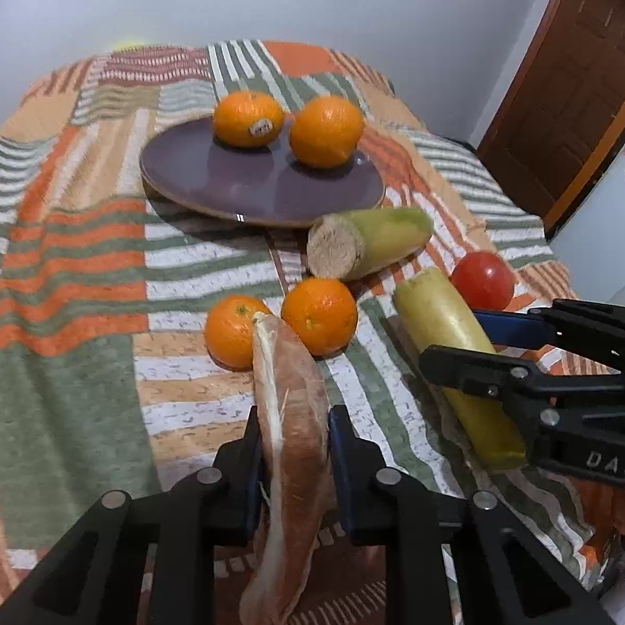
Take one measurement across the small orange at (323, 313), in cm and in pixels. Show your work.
Physical size ≈ 3.6 cm
Opposite edges: (299, 284), (347, 343)
Size in the image = sqrt((347 - 299)^2 + (343 - 284)^2) = 76 px
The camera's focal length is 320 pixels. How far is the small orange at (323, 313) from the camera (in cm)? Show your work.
Distance = focal length * physical size / size in the image = 320 * 3.6 / 76 = 15.2 cm
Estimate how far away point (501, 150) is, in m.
1.495
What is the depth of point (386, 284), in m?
0.196
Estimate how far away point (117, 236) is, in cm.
16.7
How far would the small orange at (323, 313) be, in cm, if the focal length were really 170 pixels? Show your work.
Distance = focal length * physical size / size in the image = 170 * 3.6 / 76 = 8.1 cm
